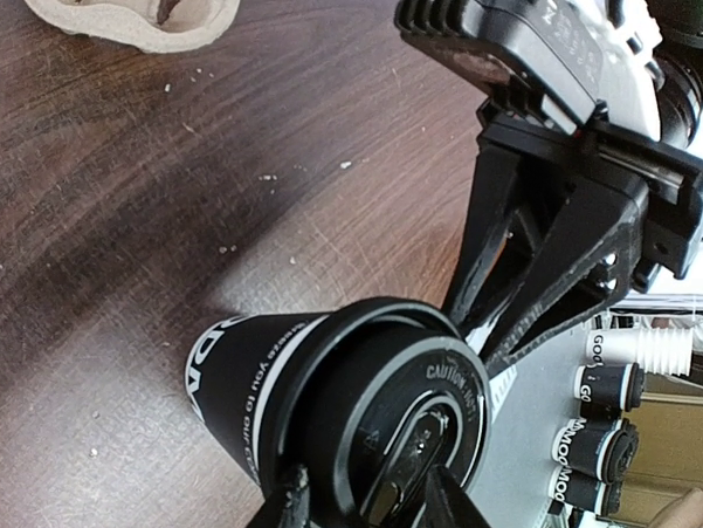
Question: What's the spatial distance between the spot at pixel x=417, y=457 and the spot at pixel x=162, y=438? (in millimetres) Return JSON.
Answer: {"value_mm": 133}

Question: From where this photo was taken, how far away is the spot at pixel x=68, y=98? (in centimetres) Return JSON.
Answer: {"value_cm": 14.0}

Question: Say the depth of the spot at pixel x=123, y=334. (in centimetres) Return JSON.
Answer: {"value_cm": 15.9}

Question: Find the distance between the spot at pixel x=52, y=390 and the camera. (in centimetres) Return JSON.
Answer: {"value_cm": 13.3}

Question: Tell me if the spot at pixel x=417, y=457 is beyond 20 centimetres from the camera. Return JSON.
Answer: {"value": false}

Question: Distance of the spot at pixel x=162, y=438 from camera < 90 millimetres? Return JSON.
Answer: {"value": false}

